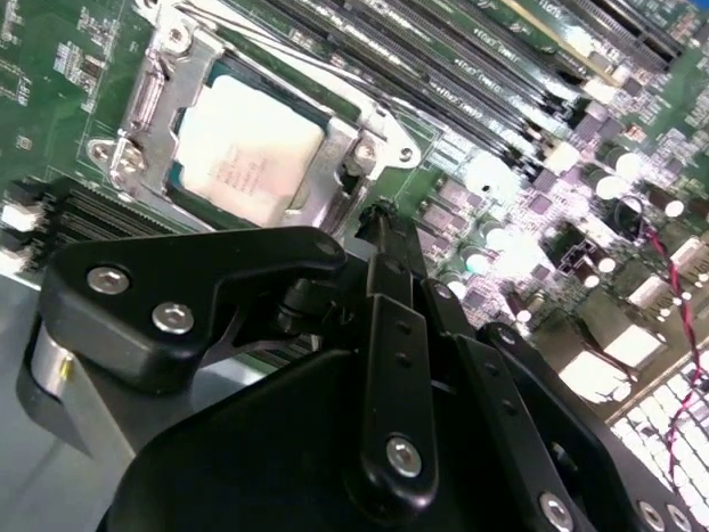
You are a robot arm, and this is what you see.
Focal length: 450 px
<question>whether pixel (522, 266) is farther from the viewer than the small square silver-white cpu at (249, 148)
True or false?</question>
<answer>true</answer>
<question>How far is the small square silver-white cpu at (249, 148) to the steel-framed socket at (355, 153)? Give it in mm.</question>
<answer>36 mm</answer>
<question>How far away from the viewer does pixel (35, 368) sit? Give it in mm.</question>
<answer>78 mm</answer>
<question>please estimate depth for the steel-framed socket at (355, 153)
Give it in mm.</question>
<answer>157 mm</answer>
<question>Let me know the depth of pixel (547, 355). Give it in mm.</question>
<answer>182 mm</answer>
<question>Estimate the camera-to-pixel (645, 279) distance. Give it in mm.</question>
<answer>167 mm</answer>
